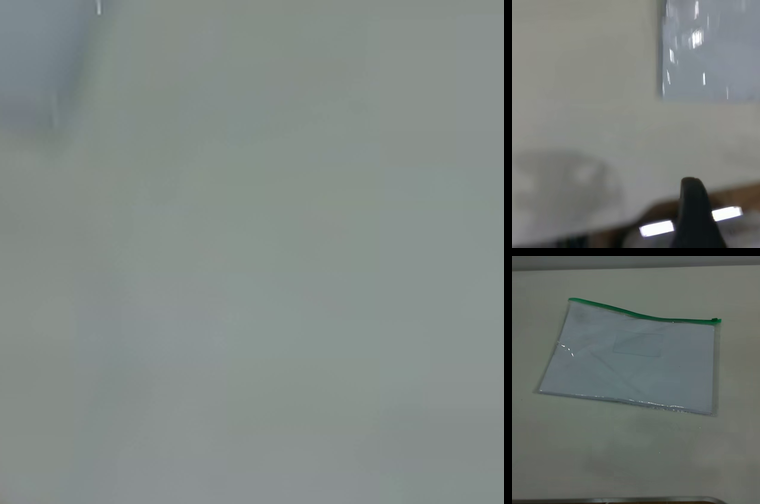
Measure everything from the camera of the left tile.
So how far away from us is point column 309, row 289 in this picture? Point column 309, row 289 appears at a camera distance of 52.0 cm.
Estimate how far from the lens point column 404, row 196 is. The camera depth at point column 404, row 196 is 52.6 cm.
Estimate, in the real 3D scene, the distance from point column 404, row 196 to point column 309, row 289. Measured point to point, point column 404, row 196 and point column 309, row 289 are 4.9 cm apart.
Point column 328, row 488 — depth? Point column 328, row 488 sits 50.3 cm from the camera.
What's the z-distance of point column 378, row 65 from the camera? Point column 378, row 65 is at a depth of 54.0 cm.
What's the camera depth reading for point column 271, row 183? The distance between the camera and point column 271, row 183 comes out to 53.1 cm.
How far is point column 48, row 431 from me, looking through this camera? Point column 48, row 431 is at a depth of 51.6 cm.
